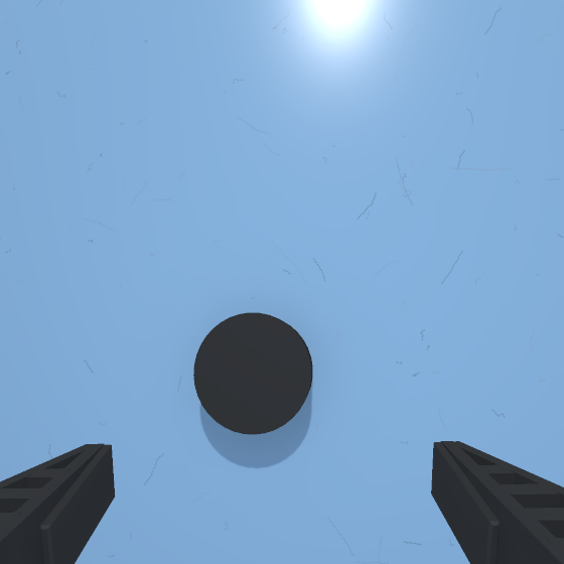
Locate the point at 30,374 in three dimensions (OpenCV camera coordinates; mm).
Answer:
(-111, 41, 186)

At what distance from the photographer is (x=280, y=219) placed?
18.3cm

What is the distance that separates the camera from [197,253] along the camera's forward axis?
0.185m

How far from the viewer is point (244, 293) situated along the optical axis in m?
0.180

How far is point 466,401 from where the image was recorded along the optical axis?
16.3cm

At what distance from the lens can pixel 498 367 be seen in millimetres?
164

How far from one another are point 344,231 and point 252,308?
52mm

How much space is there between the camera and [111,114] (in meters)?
0.201

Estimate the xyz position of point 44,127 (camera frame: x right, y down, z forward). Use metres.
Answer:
(-0.115, -0.075, 0.204)

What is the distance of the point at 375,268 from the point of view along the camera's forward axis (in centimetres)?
17.5

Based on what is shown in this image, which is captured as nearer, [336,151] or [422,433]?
[422,433]

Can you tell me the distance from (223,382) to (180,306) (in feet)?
0.134

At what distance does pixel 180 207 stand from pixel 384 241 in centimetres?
9.1

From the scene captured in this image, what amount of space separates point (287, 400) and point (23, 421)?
11.8 cm

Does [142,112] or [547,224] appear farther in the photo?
[142,112]

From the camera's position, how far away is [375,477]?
0.163 metres
